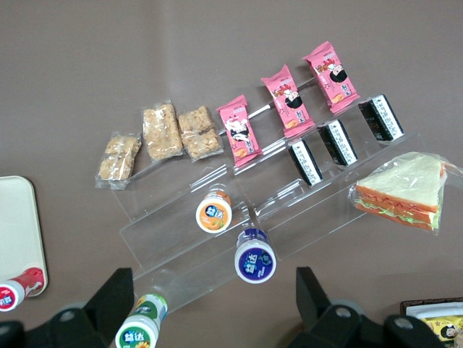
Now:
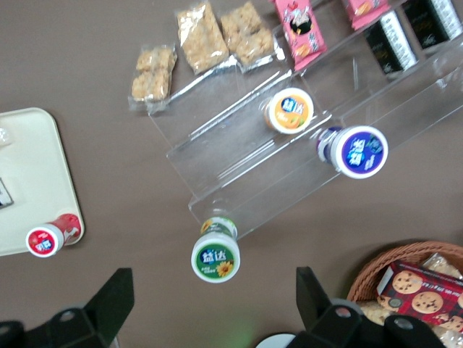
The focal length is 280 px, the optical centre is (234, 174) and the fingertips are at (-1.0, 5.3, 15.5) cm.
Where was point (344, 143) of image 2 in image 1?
[241, 256]
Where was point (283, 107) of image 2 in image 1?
[207, 213]
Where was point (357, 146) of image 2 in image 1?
[251, 259]
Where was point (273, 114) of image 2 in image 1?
[198, 217]
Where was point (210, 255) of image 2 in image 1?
[131, 336]
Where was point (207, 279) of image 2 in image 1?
out of view
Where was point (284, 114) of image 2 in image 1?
[207, 218]
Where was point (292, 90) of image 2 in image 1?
[215, 199]
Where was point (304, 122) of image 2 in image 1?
[223, 225]
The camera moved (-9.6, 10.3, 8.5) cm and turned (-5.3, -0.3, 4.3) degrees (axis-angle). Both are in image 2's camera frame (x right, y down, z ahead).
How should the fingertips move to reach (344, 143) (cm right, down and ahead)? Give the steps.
In image 1: (241, 256)
Lens distortion: small
Corrected for the turn = (241, 256) rotated by (5.3, 0.3, -4.3) degrees = (247, 228)
Disparity in x = 247 − 344 = -97 px
Pixels from centre = 247 − 234 = 13 px
Depth = (focal length × move right − pixels from centre × move ahead) ÷ disparity = (280 × (-9.6) − 13 × 8.5) ÷ (-97) = (-2688 − 110.5) ÷ (-97) = -2798.5 ÷ (-97) = 28.9 cm
Right of the camera = (x − centre x) × depth ÷ focal length = (344 − 234) × 28.9 ÷ 280 = 11.4 cm
Down from the camera = (y − centre y) × depth ÷ focal length = (143 − 174) × 28.9 ÷ 280 = -3.2 cm
Offset = (right, down, depth) − fingertips = (11.4, -3.2, 28.9) − (-1.0, 5.3, 15.5) = (12.4, -8.5, 13.4) cm
Between the fingers? no
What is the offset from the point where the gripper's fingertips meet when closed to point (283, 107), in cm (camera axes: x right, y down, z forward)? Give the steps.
In image 1: (207, 213)
Lens distortion: small
Corrected for the turn = (207, 213) rotated by (5.3, 0.3, -4.3) degrees = (211, 189)
Disparity in y = 189 − 107 = 82 px
Pixels from centre = 189 − 174 = 15 px
Depth = (focal length × move down − pixels from centre × move ahead) ÷ disparity = (280 × 10.3 − 15 × 8.5) ÷ 82 = (2884 − 127.5) ÷ 82 = 2756.5 ÷ 82 = 33.6 cm
Right of the camera = (x − centre x) × depth ÷ focal length = (283 − 234) × 33.6 ÷ 280 = 5.9 cm
Down from the camera = (y − centre y) × depth ÷ focal length = (107 − 174) × 33.6 ÷ 280 = -8.0 cm
Offset = (right, down, depth) − fingertips = (5.9, -8.0, 33.6) − (-1.0, 5.3, 15.5) = (6.9, -13.3, 18.1) cm
Between the fingers? no
